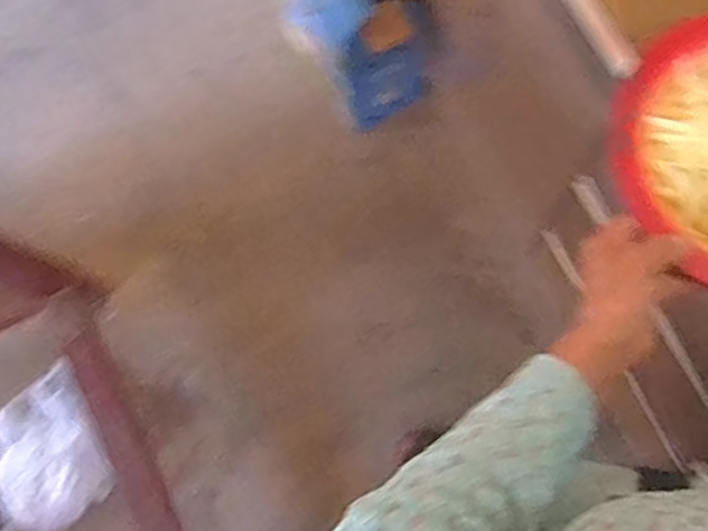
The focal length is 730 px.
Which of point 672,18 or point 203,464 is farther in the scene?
point 203,464

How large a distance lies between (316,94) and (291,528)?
878 millimetres

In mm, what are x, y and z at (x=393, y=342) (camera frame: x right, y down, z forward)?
(81, 146, 1408)

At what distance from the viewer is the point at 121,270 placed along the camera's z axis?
4.871 ft

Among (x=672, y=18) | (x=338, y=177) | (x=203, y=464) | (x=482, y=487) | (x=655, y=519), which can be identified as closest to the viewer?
(x=655, y=519)

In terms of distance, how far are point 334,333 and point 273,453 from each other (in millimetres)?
246

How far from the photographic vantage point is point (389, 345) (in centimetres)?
140.8

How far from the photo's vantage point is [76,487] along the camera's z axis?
128.3 cm

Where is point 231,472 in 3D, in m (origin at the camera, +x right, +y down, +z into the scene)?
(-0.210, 0.361, 1.307)

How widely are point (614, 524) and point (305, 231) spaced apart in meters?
1.116

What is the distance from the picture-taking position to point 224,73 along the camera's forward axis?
1568mm

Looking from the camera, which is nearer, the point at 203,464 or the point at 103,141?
the point at 203,464

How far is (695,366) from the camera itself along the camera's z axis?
0.817 metres

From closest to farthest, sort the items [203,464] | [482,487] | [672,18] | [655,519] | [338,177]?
1. [655,519]
2. [482,487]
3. [672,18]
4. [203,464]
5. [338,177]

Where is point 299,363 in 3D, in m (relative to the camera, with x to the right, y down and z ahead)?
(-0.098, 0.185, 1.402)

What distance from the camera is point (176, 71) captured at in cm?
157.2

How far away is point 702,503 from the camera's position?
34.1 cm

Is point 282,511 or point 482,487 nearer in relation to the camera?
point 482,487

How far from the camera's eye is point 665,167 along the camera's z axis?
1.760 feet

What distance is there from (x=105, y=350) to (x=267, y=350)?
28.2 cm

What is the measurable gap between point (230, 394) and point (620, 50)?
0.971 m

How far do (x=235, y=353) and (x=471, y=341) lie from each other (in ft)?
1.446

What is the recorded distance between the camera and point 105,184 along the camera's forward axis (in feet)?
5.008
